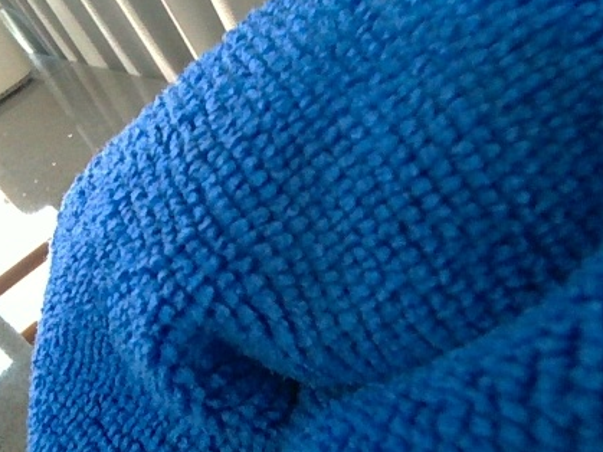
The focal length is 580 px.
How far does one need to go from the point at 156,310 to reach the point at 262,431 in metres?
0.02

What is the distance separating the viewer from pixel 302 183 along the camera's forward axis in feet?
0.21

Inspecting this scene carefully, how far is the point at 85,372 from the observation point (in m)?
0.08

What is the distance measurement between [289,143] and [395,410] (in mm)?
31

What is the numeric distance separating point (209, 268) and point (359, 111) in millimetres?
24

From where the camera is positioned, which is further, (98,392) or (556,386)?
(98,392)

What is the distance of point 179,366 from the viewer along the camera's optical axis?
0.07 meters

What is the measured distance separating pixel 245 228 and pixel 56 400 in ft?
0.14

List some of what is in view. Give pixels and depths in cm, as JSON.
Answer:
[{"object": "towel", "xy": [403, 245], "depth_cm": 6.3}]

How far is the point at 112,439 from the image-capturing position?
0.08 m

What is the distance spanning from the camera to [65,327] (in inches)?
3.16

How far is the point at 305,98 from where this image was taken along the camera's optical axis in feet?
0.22

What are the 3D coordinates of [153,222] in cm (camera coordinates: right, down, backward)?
(-1.8, 0.0, -7.0)

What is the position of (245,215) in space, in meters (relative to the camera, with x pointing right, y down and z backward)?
(-0.006, -0.001, -0.065)

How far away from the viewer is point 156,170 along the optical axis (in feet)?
0.23

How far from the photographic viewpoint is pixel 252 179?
0.07 meters

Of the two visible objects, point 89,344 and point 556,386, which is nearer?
point 556,386
